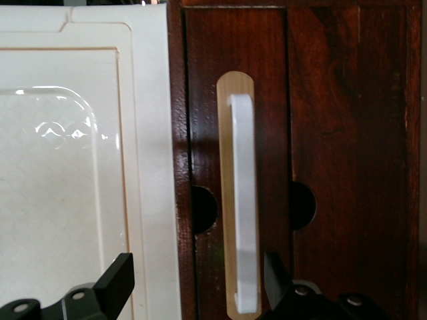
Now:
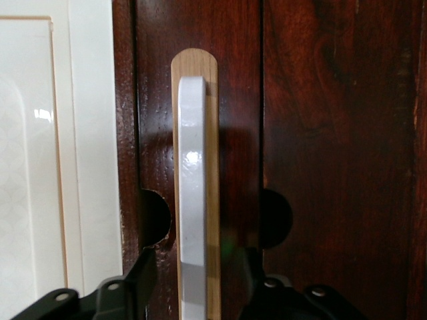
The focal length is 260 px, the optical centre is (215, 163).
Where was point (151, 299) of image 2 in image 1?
[201, 278]
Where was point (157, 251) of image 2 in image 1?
[206, 237]
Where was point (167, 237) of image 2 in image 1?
[214, 225]
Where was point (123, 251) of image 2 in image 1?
[178, 239]
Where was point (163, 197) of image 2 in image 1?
[212, 192]
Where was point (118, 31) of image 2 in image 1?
[173, 58]
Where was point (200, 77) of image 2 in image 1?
[247, 94]
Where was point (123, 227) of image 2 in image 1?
[178, 218]
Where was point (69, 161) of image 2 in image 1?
[131, 164]
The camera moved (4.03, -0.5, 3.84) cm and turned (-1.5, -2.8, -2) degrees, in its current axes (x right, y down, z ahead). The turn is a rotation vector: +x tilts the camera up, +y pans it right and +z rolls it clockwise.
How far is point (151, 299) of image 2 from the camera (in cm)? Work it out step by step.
In image 1: (201, 278)
Lens distortion: small
Corrected for the turn = (201, 278) rotated by (1.5, 2.8, 2) degrees = (210, 269)
Disparity in x = 210 - 151 = 59 px
Pixels from centre = 210 - 215 = -5 px
Depth = (focal length · move right - pixels from centre · move ahead) / disparity = (260 · 4.03 - (-5) · 3.84) / 59 = (1047.8 - (-19.2)) / 59 = 1067 / 59 = 18.1 cm
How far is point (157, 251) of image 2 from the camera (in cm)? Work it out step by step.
In image 1: (206, 237)
Lens distortion: small
Corrected for the turn = (206, 237) rotated by (1.5, 2.8, 2) degrees = (216, 230)
Disparity in x = 216 - 157 = 59 px
Pixels from centre = 216 - 215 = 1 px
Depth = (focal length · move right - pixels from centre · move ahead) / disparity = (260 · 4.03 - 1 · 3.84) / 59 = (1047.8 - 3.84) / 59 = 1043.96 / 59 = 17.7 cm
